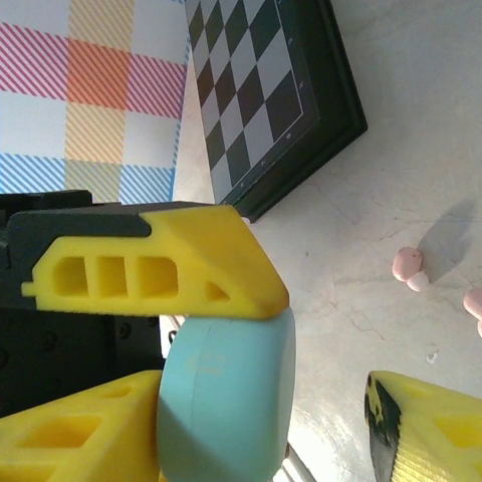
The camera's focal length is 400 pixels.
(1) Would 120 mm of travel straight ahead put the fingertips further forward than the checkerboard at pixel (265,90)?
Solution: nope
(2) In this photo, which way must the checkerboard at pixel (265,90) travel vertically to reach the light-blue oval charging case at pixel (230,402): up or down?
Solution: down
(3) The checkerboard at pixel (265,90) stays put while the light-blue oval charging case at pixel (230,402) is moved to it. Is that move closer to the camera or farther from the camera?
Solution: farther
